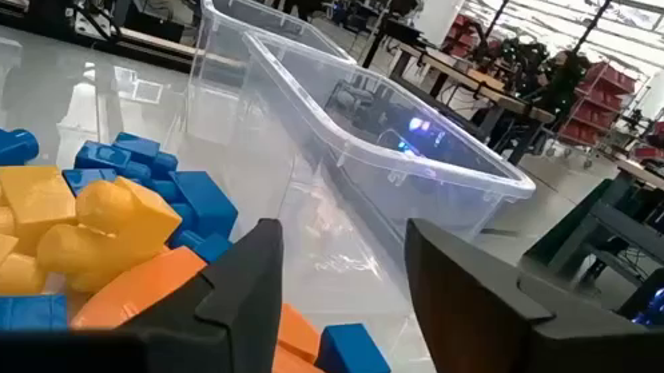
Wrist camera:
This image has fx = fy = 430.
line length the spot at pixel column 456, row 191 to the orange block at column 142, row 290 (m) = 0.20
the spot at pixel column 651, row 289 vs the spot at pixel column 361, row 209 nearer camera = spot at pixel column 361, row 209
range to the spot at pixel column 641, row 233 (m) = 2.81
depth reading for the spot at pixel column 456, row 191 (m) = 0.30
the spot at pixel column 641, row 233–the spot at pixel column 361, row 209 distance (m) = 3.16
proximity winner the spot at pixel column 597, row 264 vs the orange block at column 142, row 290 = orange block at column 142, row 290
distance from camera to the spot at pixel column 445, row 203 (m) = 0.30
